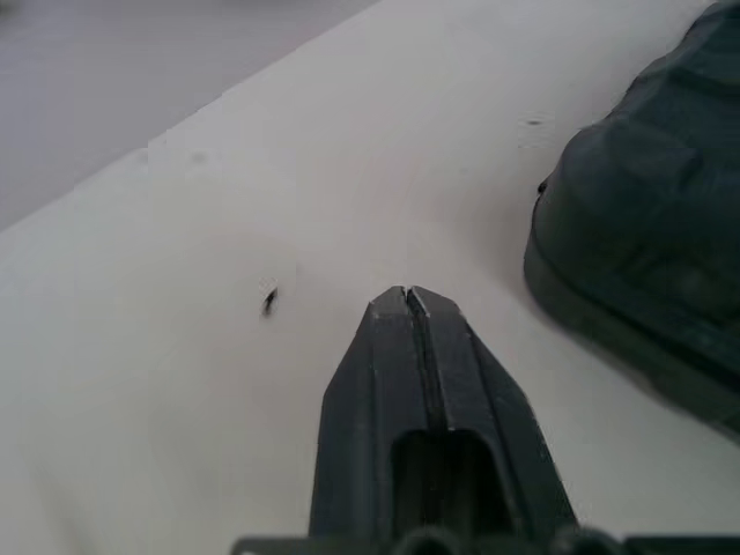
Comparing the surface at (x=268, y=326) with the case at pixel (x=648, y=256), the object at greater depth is the surface at (x=268, y=326).
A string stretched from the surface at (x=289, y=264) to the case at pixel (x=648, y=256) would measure 11.7 cm.
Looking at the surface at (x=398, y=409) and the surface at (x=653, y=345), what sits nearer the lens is the surface at (x=398, y=409).
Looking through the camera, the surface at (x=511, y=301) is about 15.3 cm away.
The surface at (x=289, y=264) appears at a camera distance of 17.3 cm.
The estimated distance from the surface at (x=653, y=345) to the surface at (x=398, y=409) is 10.4 cm.
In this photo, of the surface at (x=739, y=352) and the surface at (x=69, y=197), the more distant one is the surface at (x=69, y=197).
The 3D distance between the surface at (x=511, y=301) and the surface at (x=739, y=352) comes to 6.1 cm.
